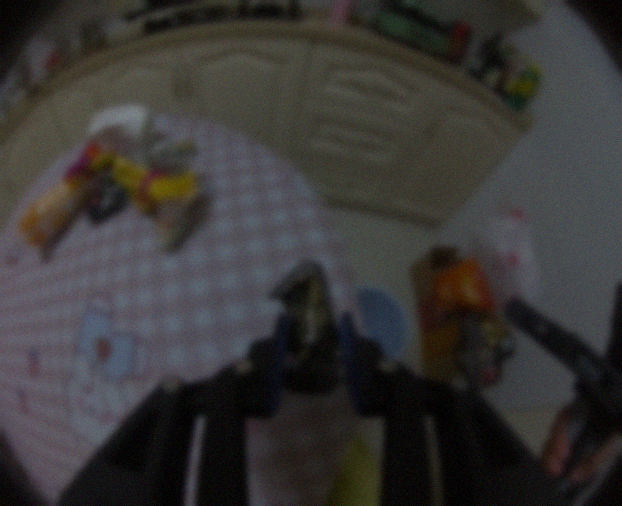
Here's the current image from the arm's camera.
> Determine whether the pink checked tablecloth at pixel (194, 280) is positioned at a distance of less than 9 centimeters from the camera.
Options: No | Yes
No
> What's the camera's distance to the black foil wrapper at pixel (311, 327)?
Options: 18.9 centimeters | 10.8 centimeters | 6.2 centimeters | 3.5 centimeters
10.8 centimeters
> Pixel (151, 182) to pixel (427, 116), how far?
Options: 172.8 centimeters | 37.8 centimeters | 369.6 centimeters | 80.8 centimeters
80.8 centimeters
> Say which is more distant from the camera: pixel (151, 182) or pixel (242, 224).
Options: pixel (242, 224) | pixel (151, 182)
pixel (242, 224)
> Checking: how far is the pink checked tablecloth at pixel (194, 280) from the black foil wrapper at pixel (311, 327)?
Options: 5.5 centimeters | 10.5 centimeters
10.5 centimeters
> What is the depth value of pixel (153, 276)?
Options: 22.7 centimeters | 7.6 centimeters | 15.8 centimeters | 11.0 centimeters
15.8 centimeters
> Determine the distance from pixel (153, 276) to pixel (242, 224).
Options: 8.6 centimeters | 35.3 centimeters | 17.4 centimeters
8.6 centimeters
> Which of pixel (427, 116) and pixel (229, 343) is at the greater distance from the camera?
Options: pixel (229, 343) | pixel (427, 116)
pixel (427, 116)
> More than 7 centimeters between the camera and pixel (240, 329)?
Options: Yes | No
Yes
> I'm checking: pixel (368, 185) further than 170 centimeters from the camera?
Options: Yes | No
No
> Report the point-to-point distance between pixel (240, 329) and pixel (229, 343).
1.2 centimeters
